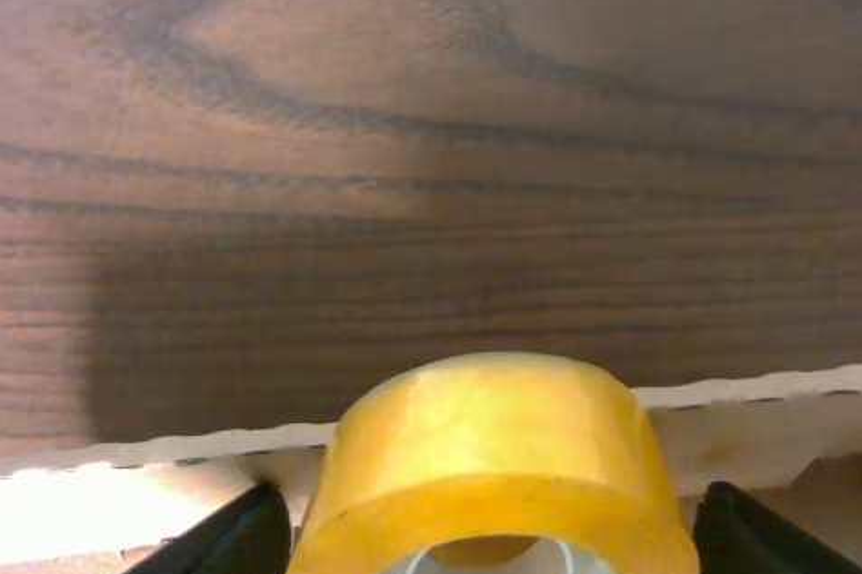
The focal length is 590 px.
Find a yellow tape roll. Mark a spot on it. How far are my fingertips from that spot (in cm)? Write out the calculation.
Where the fingertips would meet: at (486, 532), depth ~ 9.5 cm
Yellow tape roll: at (495, 462), depth ~ 5.9 cm
Forward = object depth - fingertip depth = 5.9 - 9.5 = -3.6 cm
Right of the fingertips ~ 0.1 cm
Down from the fingertips ~ -2.0 cm
Total distance = sqrt(forward**2 + right**2 + down**2) = sqrt((-3.6)**2 + 0.1**2 + (-2.0)**2) = 4.1 cm
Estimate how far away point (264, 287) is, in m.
0.160
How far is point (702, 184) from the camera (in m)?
0.152
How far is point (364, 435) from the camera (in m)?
0.068
